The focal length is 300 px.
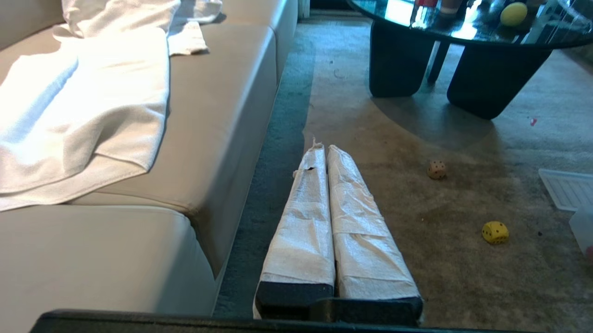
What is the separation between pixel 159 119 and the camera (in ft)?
1.751

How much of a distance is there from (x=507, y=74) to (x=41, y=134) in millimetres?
1448

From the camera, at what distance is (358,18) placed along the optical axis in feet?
7.080

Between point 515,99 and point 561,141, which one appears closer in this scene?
point 561,141

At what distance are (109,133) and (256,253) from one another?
500 millimetres

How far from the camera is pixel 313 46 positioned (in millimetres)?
1831

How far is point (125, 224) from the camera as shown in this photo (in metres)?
0.415

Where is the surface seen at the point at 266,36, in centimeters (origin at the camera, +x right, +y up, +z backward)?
(-9.3, 41.2, -91.5)

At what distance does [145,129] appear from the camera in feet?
1.699

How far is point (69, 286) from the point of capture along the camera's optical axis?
0.345 m

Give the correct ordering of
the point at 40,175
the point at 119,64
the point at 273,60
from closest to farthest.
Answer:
the point at 40,175 → the point at 119,64 → the point at 273,60

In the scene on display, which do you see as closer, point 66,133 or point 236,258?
point 66,133

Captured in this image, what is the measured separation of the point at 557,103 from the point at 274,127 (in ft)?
4.397

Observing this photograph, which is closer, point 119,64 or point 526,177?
point 119,64

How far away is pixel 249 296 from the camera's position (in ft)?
2.515

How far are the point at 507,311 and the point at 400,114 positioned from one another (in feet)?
2.752

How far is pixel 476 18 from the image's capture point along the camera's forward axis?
3.218 ft

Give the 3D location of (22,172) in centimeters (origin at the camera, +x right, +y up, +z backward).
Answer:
(-44.0, -0.3, -47.7)

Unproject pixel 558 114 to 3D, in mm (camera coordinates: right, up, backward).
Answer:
(1183, 257, -1351)

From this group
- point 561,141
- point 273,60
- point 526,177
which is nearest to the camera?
point 273,60

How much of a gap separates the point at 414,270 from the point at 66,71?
0.979 metres

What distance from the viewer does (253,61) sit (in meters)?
0.768

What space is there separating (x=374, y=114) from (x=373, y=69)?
204 millimetres
